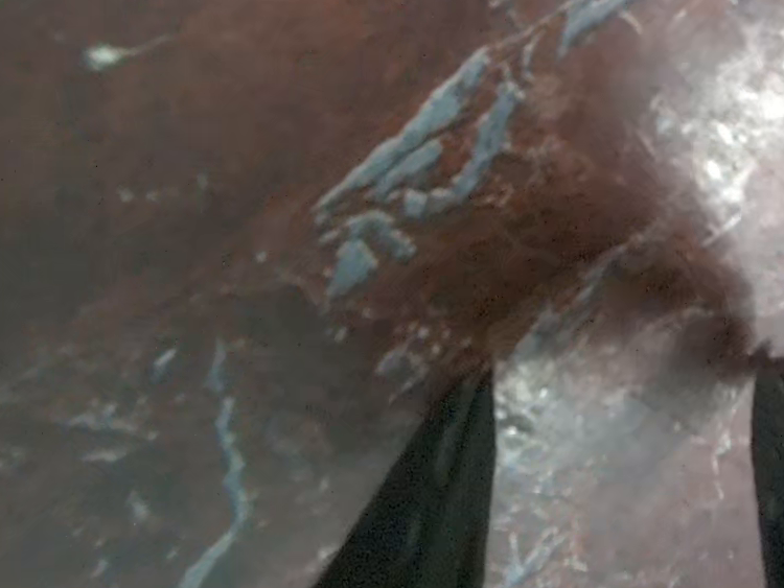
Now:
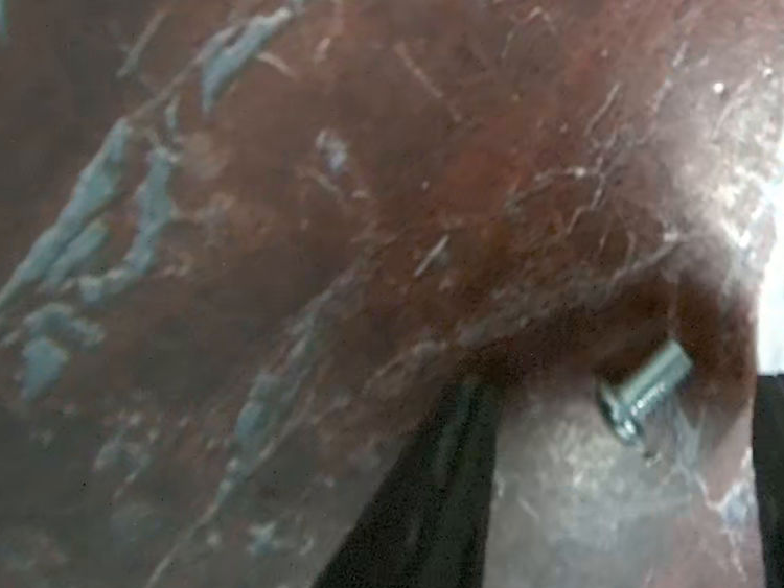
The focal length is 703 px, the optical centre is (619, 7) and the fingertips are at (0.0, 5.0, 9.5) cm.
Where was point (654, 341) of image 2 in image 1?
out of view
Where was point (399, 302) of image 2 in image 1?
[683, 267]
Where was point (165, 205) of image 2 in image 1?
[501, 137]
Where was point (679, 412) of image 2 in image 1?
out of view
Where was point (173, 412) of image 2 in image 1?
[459, 331]
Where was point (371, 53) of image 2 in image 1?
[718, 32]
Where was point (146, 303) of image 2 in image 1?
[461, 226]
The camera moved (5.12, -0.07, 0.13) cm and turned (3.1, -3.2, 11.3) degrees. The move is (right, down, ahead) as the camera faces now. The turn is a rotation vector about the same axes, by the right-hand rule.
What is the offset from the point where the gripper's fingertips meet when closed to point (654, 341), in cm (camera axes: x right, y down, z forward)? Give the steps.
Same point in image 1: out of view, so can't triangulate
Depth by eye ~ 10.1 cm
Right of the camera ~ 0.5 cm
Down from the camera ~ 4.5 cm
From the fingertips = (right, down, depth) - fingertips = (0.5, 4.5, 10.1) - (0.0, 5.0, 9.5) = (0.5, -0.5, 0.6) cm
Between the fingers? maybe
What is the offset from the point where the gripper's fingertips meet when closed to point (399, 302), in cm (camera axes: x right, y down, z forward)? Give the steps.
Same point in image 1: (683, 267)
Lens distortion: small
Without the rotation = (683, 267) rotated by (-3.1, 3.2, -11.3) degrees = (780, 291)
Disparity in x = 780 - 399 = 381 px
Pixels from centre = 780 - 619 = 161 px
Depth = (focal length * move right - pixels from centre * move ahead) / disparity = (703 * 5.12 - 161 * 0.13) / 381 = (3599.36 - 20.93) / 381 = 3578.43 / 381 = 9.4 cm
Right of the camera ~ -2.9 cm
Down from the camera ~ 3.7 cm
From the fingertips = (right, down, depth) - fingertips = (-2.9, 3.7, 9.4) - (0.0, 5.0, 9.5) = (-2.9, -1.3, -0.1) cm
Between the fingers? maybe
